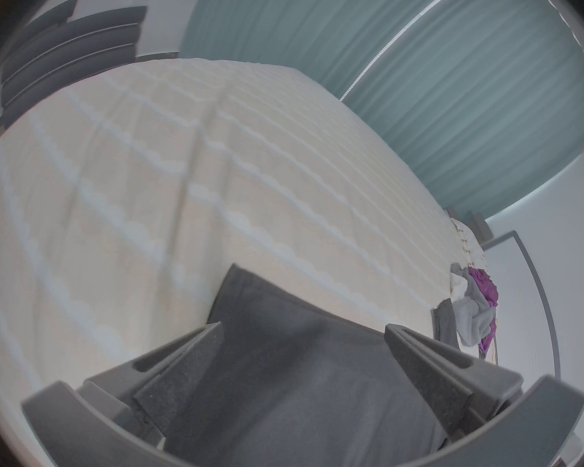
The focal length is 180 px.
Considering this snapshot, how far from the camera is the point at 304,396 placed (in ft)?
0.378

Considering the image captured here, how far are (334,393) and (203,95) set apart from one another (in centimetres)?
47.6

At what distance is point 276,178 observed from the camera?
0.780 feet

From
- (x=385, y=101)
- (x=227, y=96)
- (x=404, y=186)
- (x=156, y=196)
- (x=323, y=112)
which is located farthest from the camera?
(x=385, y=101)

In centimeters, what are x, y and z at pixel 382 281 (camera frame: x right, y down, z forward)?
(14.2, 7.5, 25.0)

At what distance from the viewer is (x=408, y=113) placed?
3.148ft

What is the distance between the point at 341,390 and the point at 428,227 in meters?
0.630

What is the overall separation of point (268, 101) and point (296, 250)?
0.383 metres

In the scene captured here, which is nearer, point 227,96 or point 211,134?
point 211,134

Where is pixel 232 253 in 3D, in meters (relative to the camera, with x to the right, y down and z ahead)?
(-0.055, 0.018, 0.159)

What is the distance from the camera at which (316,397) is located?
11.8 centimetres

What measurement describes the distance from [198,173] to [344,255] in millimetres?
207

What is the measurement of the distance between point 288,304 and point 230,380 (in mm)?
79

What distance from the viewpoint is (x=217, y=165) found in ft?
0.648

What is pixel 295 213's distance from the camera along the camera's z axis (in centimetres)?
22.5

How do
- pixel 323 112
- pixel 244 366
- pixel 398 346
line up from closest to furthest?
pixel 398 346 → pixel 244 366 → pixel 323 112

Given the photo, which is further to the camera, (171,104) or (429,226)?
(429,226)

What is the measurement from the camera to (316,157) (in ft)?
1.071

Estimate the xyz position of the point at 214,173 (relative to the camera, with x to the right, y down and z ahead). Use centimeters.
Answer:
(-8.9, -6.9, 18.9)

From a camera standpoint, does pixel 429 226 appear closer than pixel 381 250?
No

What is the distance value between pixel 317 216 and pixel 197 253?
0.159 m

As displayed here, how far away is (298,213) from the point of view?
227 millimetres

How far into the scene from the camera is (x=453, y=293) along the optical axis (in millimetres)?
387
